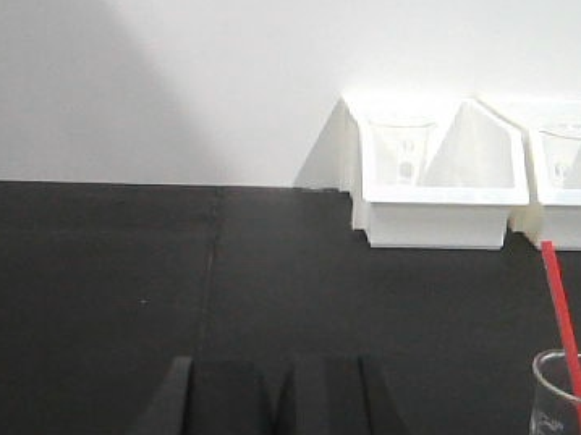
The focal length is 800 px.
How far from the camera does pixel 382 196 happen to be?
0.733 m

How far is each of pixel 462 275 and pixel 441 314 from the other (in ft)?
0.285

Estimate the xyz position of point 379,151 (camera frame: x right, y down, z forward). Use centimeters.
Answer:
(10.0, -7.4, 89.4)

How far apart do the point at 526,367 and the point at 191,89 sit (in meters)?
0.524

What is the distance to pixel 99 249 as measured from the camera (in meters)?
0.740

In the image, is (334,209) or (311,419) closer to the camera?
(311,419)

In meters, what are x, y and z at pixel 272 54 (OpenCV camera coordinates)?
(-0.020, -0.188, 0.916)

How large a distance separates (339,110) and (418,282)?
311 mm

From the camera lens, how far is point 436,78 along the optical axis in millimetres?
935

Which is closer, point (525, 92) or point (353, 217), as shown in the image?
point (353, 217)

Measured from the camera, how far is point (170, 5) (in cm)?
89.2

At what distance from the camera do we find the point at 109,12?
2.924 ft

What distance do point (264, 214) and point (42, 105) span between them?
11.56 inches

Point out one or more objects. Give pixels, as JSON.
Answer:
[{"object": "red spoon", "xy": [575, 384]}]

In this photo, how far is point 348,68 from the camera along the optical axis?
925 millimetres

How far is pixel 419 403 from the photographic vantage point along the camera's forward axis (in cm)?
50.8

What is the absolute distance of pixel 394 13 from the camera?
2.981ft

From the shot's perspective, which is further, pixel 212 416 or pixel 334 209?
pixel 334 209
